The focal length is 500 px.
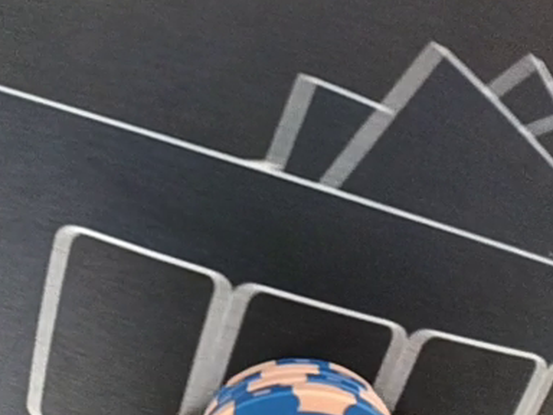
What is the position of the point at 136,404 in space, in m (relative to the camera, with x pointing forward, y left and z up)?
(0.094, 0.029, -0.040)

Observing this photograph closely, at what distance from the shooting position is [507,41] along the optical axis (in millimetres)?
86

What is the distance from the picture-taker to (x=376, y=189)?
0.293 feet

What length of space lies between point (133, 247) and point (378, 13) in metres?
0.062

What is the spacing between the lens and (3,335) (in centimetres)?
9.1

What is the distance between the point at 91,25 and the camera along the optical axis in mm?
84

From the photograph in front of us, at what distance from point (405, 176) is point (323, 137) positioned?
0.017 m

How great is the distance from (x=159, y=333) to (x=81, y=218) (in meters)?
0.026

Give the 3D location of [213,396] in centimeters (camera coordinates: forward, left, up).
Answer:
(8.8, 1.2, -3.5)

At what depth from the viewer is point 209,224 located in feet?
0.293

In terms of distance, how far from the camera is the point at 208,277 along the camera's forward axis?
0.090 m

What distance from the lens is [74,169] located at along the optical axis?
0.286 ft

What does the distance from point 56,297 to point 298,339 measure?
0.157 feet

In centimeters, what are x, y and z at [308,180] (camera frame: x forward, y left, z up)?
(8.9, -0.6, 0.5)

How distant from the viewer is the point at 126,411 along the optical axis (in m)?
0.094

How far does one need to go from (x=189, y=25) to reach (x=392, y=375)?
0.254 feet

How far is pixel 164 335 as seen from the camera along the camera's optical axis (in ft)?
0.301

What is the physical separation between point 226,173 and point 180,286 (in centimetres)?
2.3
